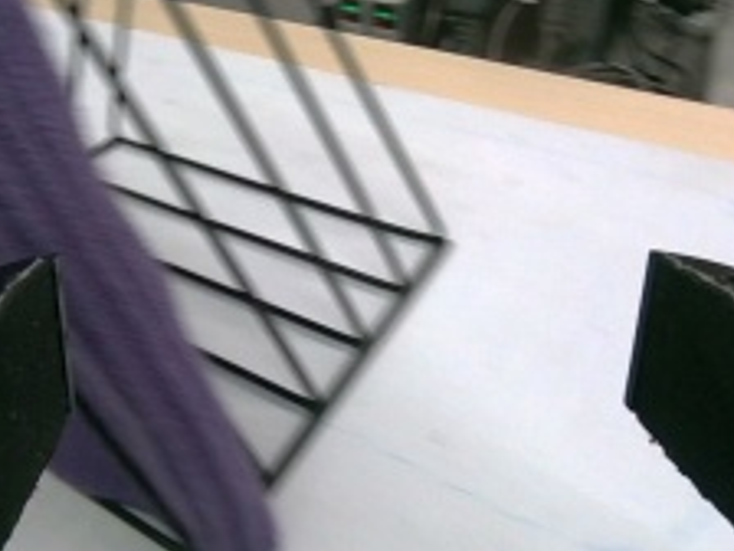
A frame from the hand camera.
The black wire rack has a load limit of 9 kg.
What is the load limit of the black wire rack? The black wire rack has a load limit of 9 kg.
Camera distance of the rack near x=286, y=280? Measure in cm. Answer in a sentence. That's 28.9 centimetres.
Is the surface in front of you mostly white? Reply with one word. Yes
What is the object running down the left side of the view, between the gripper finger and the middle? It is a piece of purple cloth.
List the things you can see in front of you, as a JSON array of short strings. ["purple cloth", "black wire rack", "white table surface", "black gripper fingers", "green lights"]
